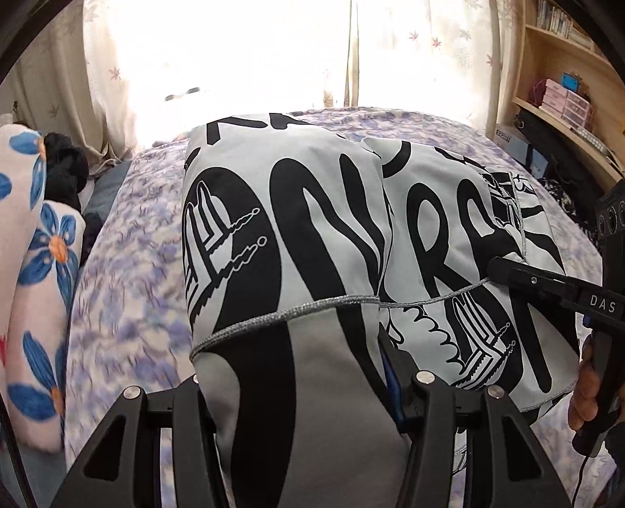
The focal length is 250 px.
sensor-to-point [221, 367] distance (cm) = 6.7
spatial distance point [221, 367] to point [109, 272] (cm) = 50.8
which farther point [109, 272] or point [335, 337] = point [109, 272]
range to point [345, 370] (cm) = 7.1
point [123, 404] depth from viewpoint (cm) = 5.3
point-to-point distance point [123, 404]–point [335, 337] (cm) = 7.6
